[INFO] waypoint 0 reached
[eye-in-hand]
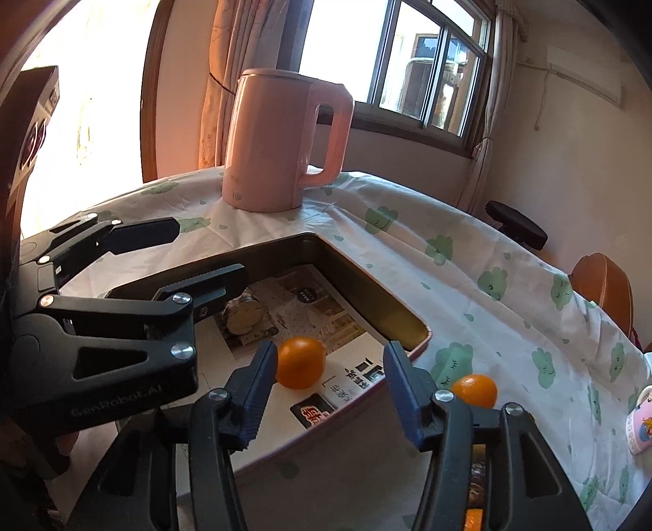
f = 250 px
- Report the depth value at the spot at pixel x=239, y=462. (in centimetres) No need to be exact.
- Maybe 11 cm.
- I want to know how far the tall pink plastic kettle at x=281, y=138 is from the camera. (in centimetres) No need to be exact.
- About 30 cm from the camera.
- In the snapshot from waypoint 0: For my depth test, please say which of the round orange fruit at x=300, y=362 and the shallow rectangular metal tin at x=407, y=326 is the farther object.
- My answer is the shallow rectangular metal tin.
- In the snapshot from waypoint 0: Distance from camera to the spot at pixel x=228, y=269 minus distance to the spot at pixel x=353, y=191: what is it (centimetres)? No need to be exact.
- Just about -26 cm.
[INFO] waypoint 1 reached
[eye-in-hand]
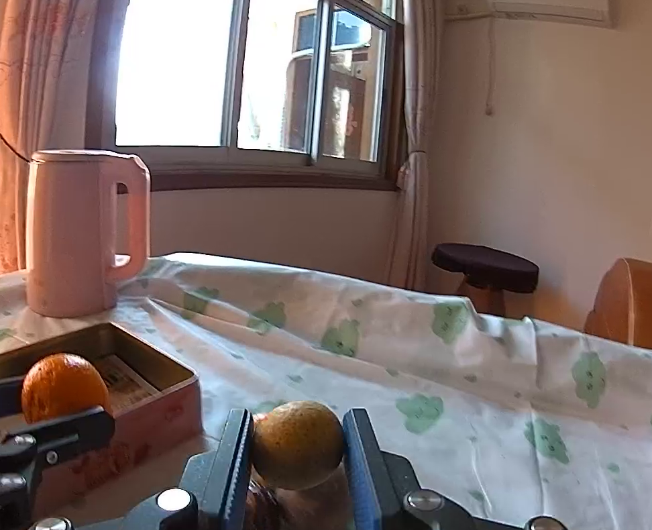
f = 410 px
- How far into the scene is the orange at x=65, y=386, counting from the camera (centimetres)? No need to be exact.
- I'd estimate 14 cm.
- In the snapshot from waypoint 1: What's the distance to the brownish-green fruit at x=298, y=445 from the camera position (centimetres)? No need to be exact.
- 10 cm, roughly.
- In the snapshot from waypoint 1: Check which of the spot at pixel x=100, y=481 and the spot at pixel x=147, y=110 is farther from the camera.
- It's the spot at pixel x=147, y=110.
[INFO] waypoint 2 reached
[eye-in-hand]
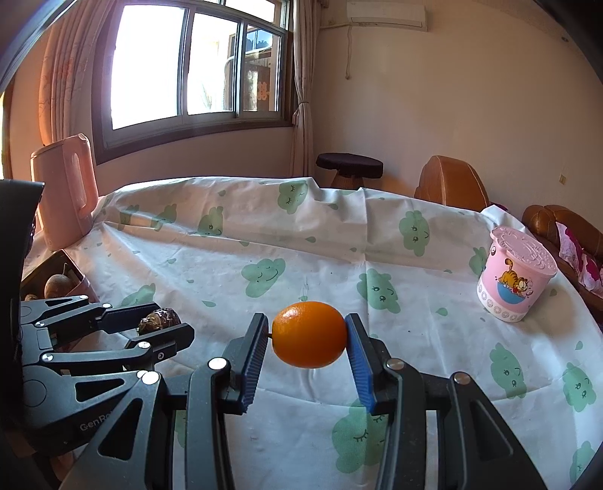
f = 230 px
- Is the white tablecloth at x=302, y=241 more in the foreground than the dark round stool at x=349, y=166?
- Yes.
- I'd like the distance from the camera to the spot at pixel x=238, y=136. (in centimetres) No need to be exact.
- Its depth is about 151 cm.
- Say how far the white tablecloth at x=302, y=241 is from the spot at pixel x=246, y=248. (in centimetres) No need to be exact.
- I'd say 7 cm.
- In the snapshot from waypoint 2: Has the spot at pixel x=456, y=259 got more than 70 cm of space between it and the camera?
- No.
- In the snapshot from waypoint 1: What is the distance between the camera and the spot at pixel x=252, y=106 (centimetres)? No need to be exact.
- Roughly 165 cm.
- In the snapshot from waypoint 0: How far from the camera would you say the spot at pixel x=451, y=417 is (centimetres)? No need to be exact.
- Its depth is about 6 cm.
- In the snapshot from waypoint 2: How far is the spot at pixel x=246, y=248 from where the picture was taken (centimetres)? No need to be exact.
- It's about 28 cm away.
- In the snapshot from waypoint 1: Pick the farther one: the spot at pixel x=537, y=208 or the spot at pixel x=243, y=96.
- The spot at pixel x=537, y=208 is deeper.
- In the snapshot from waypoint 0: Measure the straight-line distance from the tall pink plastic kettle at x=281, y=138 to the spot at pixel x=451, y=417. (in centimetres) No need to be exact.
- Somewhere around 35 cm.
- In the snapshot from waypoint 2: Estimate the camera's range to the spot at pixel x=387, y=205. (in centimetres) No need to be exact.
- Its depth is about 30 cm.
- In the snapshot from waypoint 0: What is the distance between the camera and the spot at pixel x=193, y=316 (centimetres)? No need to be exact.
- It's 9 cm away.
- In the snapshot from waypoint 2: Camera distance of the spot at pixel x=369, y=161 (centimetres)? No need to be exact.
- 186 cm, roughly.
